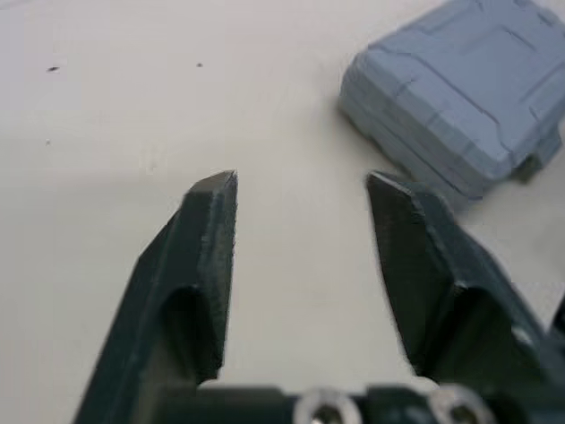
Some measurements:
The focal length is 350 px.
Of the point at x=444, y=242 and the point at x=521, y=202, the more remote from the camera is the point at x=521, y=202.
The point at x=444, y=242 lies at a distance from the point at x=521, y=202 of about 210 mm.
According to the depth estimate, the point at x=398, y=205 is 77 mm from the camera.
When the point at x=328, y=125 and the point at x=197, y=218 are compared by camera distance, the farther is the point at x=328, y=125.
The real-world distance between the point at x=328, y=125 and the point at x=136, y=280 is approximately 210 mm.
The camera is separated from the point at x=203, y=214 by 68 mm.
